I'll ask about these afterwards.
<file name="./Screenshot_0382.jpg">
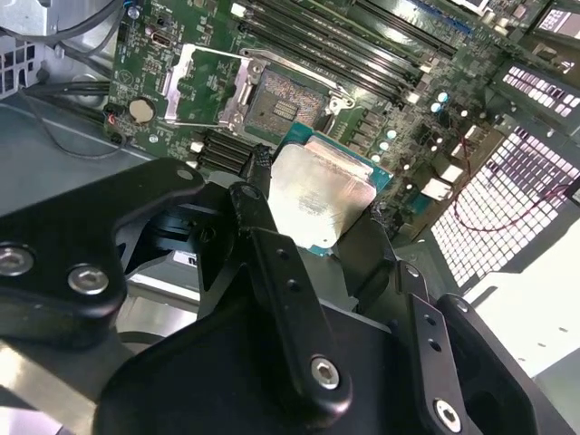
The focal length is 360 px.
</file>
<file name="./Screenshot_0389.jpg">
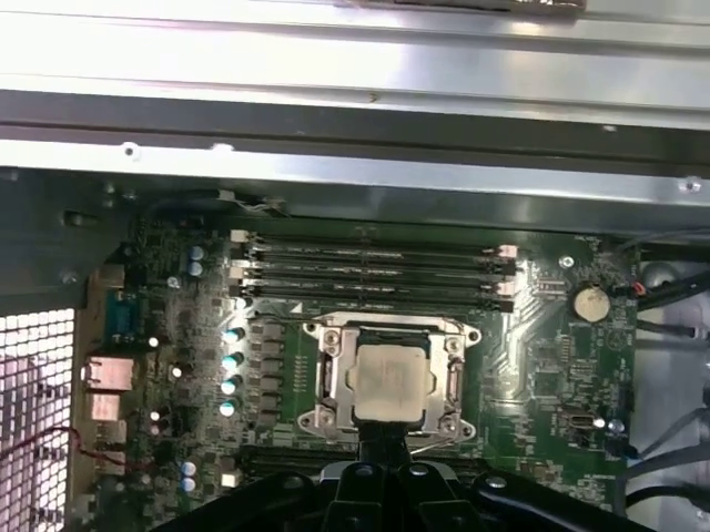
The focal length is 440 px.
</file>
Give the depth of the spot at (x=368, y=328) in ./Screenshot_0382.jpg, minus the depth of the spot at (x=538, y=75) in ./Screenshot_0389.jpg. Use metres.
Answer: -0.196
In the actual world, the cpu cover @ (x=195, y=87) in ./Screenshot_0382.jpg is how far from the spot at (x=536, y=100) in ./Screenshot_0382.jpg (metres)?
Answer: 0.253
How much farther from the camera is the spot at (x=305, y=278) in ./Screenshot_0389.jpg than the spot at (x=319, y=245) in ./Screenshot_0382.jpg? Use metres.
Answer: 0.101
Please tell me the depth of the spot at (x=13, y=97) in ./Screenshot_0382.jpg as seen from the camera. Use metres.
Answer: 0.304
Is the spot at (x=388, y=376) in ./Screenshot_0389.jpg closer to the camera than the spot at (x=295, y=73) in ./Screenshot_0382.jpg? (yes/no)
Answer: yes
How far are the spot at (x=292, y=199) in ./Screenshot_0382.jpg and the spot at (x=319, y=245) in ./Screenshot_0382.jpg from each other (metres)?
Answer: 0.024
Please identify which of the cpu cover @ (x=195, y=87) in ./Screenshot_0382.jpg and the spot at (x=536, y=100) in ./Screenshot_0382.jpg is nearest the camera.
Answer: spot at (x=536, y=100) in ./Screenshot_0382.jpg
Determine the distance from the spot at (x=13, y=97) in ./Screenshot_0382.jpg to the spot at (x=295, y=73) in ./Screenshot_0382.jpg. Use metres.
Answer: 0.243
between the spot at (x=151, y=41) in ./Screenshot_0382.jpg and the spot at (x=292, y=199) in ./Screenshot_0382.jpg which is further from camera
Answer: spot at (x=151, y=41) in ./Screenshot_0382.jpg
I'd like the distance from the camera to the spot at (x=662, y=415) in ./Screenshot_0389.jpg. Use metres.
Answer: 0.269
